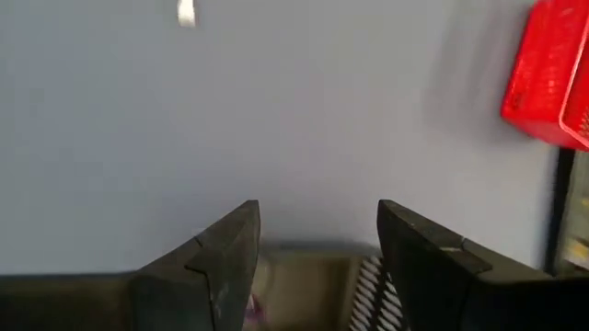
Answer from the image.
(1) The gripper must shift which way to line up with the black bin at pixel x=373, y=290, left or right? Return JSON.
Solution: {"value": "right"}
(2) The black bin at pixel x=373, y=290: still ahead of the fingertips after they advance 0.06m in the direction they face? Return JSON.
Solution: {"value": true}
